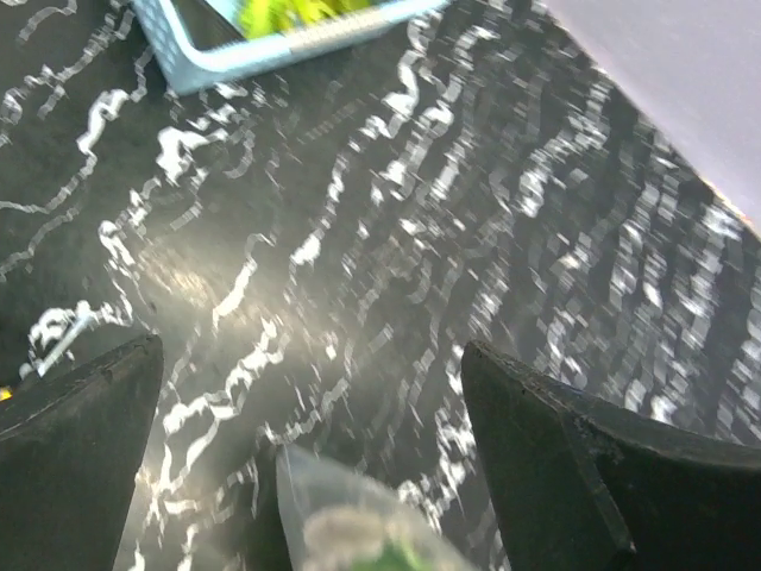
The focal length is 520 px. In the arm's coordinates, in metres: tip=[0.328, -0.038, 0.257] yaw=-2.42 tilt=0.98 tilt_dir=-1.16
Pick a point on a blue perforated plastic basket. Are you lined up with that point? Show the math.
Blue perforated plastic basket: pixel (195, 68)
Where the gripper would land if lowered straight down: (173, 326)
Gap right in the image ~ 0.002 m
Gap up in the image ~ 0.165 m
Image right, in the arm's axes = (cos(yaw), sin(yaw)) = (cos(-2.42), sin(-2.42)) = (-0.751, -0.661)
Image up, in the arm's axes = (-sin(yaw), cos(yaw)) = (0.661, -0.751)
Move = gap right * image right + gap up * image up = 0.002 * (-0.751, -0.661) + 0.165 * (0.661, -0.751) = (0.108, -0.125) m
Goal = tip + move = (0.328, -0.038) + (0.108, -0.125) = (0.436, -0.163) m
Length of the move = sqrt(0.108**2 + (-0.125)**2) = 0.165 m
Lined up (within 0.02 m)? 0.165 >= 0.02, so no
